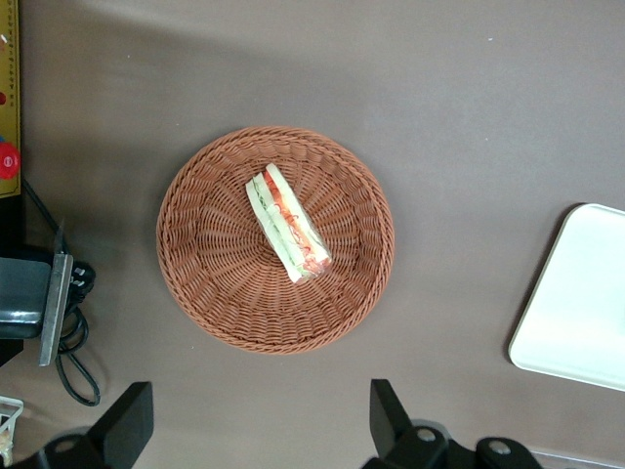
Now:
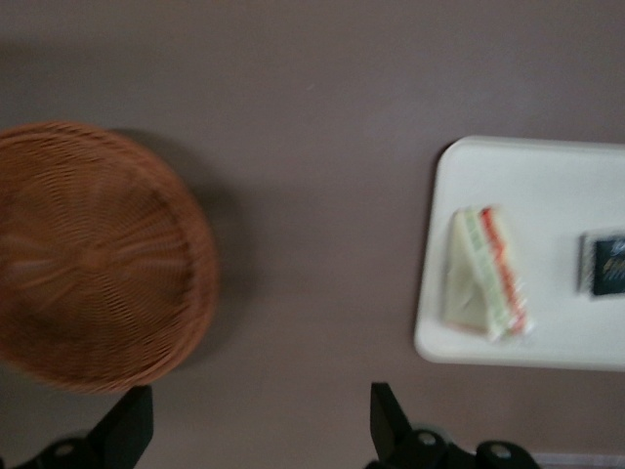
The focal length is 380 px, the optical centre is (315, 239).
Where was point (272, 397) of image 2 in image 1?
[382, 376]
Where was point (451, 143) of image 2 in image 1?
[578, 204]
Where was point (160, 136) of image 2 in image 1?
[358, 151]
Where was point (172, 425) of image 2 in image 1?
[292, 387]
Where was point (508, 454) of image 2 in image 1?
on the gripper
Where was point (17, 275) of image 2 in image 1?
[207, 241]
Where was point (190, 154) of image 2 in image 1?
[378, 171]
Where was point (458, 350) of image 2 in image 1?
[535, 362]
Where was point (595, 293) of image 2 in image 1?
out of view
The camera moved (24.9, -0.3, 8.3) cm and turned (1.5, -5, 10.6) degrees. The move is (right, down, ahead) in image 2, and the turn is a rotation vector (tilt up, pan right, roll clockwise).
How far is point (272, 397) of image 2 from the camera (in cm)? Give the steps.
Same point in image 1: (382, 376)
Lens distortion: small
Corrected for the turn = (382, 376) rotated by (-1.5, 5, -10.6) degrees = (443, 372)
Shift in x = 443 − 272 = 171 px
Pixels from centre = 443 − 315 = 128 px
Depth = (focal length × move right − pixels from centre × move ahead) ÷ shift = (380 × 24.9 − 128 × 8.3) ÷ 171 = (9462 − 1062.4) ÷ 171 = 8399.6 ÷ 171 = 49.1 cm
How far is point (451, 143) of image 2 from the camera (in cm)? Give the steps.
Same point in image 1: (578, 204)
Lens distortion: small
Corrected for the turn = (578, 204) rotated by (-1.5, 5, -10.6) degrees = (618, 158)
Shift in x = 618 − 451 = 167 px
Pixels from centre = 618 − 315 = 303 px
Depth = (focal length × move right − pixels from centre × move ahead) ÷ shift = (380 × 24.9 − 303 × 8.3) ÷ 167 = (9462 − 2514.9) ÷ 167 = 6947.1 ÷ 167 = 41.6 cm
